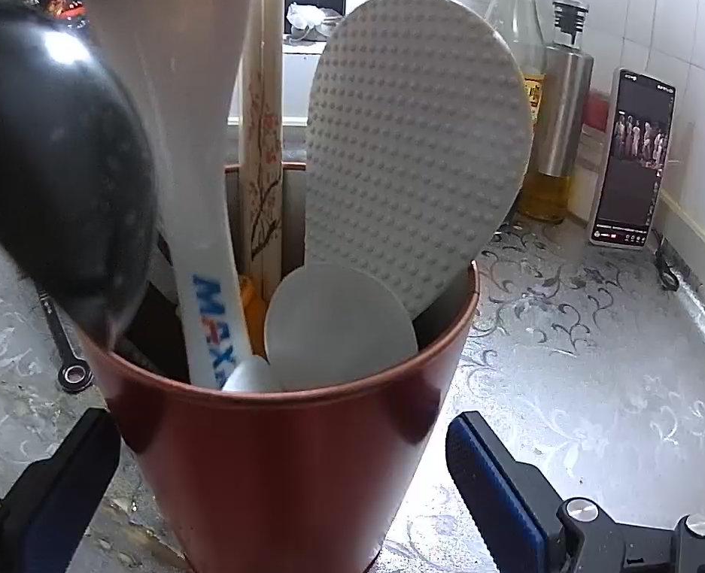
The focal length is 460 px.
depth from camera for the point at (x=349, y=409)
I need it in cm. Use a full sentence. From the viewpoint of this photo, the point at (x=349, y=409) is 7.4 cm away.
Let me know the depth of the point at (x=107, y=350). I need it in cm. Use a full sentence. The point at (x=107, y=350) appears at a camera distance of 7.6 cm.
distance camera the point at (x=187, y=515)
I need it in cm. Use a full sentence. The distance from the camera to the point at (x=187, y=515) is 10.0 cm.
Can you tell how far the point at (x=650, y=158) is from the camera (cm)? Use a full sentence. The distance from the camera to the point at (x=650, y=158) is 35.5 cm.
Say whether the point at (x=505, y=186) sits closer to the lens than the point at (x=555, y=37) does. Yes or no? Yes
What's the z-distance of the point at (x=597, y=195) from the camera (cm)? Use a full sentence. The camera sees the point at (x=597, y=195) at a depth of 37.8 cm.
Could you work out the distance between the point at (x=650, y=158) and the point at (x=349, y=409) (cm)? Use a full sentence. The actual distance between the point at (x=650, y=158) and the point at (x=349, y=409) is close to 42.1 cm.
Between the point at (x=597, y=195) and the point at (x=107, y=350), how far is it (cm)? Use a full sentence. As the crow flies, the point at (x=107, y=350) to the point at (x=597, y=195) is 41.7 cm.
